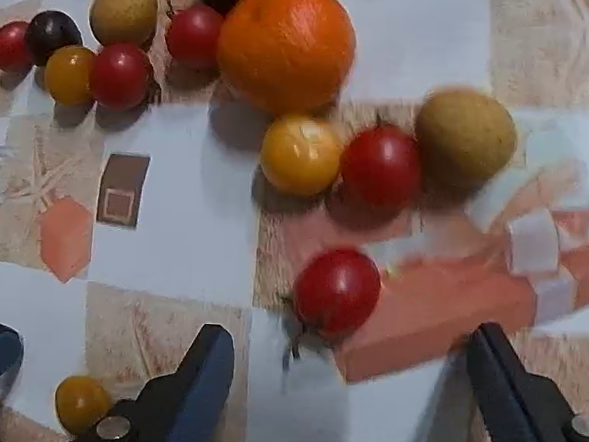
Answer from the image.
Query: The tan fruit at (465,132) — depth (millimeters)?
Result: It's about 109mm away.
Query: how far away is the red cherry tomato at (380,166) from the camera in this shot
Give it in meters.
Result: Somewhere near 0.117m.
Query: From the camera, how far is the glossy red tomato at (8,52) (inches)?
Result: I'd estimate 6.2in.
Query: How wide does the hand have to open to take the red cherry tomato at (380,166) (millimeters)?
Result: It measures about 20mm.
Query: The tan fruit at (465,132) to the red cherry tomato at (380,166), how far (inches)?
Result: About 0.9in apart.
